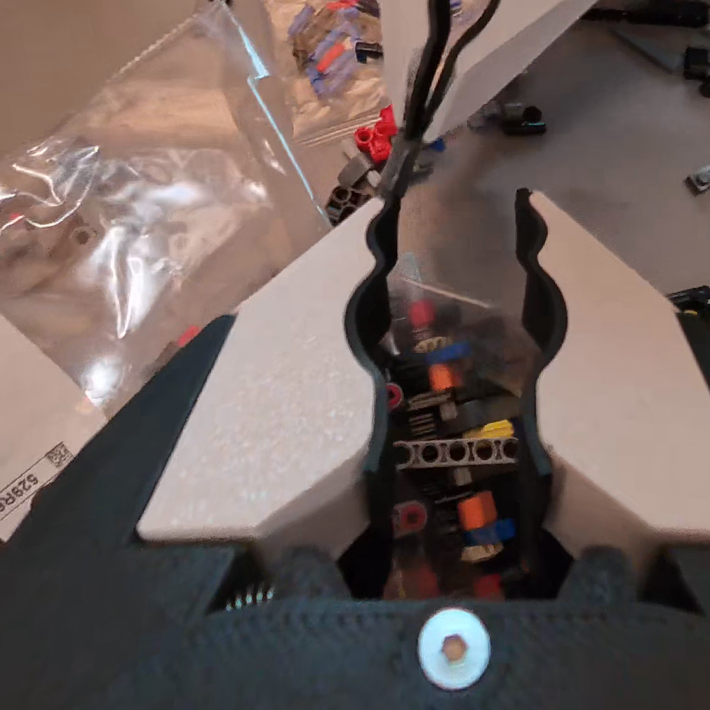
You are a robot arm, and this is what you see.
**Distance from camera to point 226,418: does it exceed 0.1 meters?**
nope

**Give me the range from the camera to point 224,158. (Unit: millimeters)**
217 millimeters

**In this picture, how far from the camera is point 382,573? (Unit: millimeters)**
163 millimeters

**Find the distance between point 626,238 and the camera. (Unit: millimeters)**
196 millimeters

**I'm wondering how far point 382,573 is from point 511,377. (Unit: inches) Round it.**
3 inches

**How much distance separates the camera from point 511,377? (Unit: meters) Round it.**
0.19 meters

